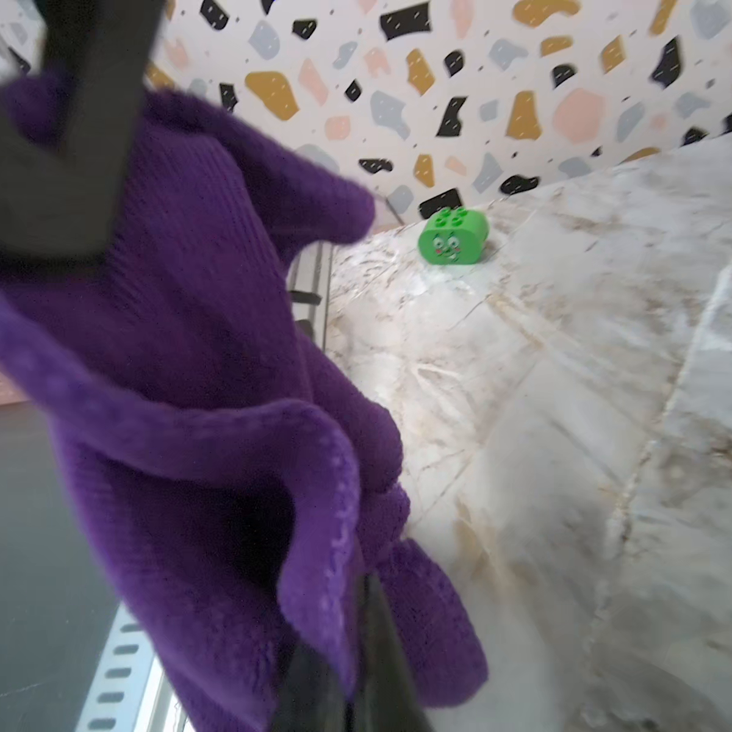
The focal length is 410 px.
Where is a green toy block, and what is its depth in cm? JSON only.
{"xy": [453, 237], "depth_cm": 39.0}
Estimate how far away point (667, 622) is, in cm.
18.4
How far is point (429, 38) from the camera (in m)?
0.439
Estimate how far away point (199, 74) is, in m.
0.468
